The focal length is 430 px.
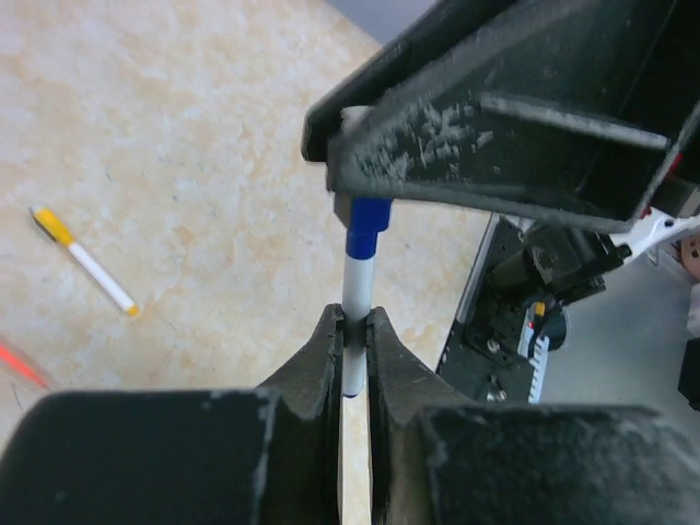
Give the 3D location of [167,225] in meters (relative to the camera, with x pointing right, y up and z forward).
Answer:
(-0.167, 0.033, 0.378)

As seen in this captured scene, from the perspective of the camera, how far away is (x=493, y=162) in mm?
100

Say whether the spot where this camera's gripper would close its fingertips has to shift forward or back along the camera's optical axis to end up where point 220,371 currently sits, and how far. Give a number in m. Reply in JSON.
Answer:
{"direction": "forward", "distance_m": 0.200}

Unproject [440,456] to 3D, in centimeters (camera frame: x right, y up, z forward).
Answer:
(0.6, -1.4, 3.2)

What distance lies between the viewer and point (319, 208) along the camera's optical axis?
1.504ft

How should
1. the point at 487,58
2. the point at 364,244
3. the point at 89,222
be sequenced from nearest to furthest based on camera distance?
1. the point at 487,58
2. the point at 364,244
3. the point at 89,222

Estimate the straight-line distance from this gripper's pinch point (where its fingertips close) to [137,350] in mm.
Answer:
252

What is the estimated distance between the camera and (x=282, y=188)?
44.8 cm

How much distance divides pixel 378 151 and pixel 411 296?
38.5 centimetres

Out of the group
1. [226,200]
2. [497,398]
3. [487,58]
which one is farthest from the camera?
[497,398]

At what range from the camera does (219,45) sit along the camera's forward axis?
488 mm

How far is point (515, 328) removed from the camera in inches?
19.58

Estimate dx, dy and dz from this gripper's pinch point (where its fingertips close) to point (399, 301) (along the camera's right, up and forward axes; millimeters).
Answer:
(46, -21, 306)

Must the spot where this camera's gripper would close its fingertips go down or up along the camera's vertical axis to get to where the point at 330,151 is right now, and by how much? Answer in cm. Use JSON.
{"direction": "up", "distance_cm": 4.3}

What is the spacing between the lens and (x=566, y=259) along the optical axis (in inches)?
16.04

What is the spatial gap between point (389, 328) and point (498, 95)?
0.211ft

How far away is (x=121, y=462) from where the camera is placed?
0.104ft

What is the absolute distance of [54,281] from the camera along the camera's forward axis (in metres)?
0.322

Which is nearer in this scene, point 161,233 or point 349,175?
point 349,175

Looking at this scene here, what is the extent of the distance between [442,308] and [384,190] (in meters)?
0.399

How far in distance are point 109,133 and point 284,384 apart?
0.399 metres

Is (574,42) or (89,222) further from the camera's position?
(89,222)

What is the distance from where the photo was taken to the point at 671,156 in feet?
0.325

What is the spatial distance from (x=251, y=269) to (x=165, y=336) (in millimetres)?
94

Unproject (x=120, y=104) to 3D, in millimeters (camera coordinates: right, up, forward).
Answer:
(-225, 152, 405)

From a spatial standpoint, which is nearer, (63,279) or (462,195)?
(462,195)

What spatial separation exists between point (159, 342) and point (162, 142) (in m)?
0.195
